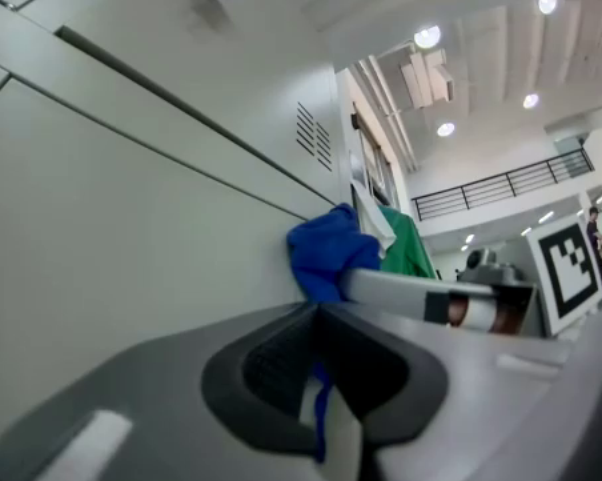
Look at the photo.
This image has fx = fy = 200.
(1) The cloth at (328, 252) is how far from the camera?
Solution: 13.9 cm.
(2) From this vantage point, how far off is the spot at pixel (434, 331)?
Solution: 7.0 cm.
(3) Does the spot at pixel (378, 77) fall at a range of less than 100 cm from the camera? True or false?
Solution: False.
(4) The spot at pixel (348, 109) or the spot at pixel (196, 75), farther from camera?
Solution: The spot at pixel (348, 109).
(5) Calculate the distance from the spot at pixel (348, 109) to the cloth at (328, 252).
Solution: 245.1 cm.
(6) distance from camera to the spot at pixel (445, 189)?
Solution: 500.8 cm.
